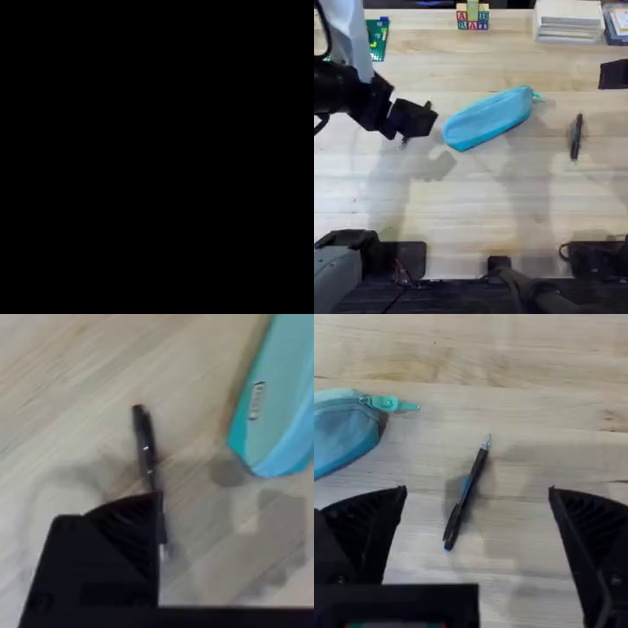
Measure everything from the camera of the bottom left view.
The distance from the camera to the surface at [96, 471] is 0.367 m.
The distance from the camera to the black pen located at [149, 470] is 0.361 m.
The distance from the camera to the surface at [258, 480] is 0.371 m.
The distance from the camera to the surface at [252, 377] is 0.348 m.
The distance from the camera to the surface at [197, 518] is 0.366 m.
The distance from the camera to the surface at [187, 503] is 0.367 m.
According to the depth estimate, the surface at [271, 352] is 0.325 m from the camera.
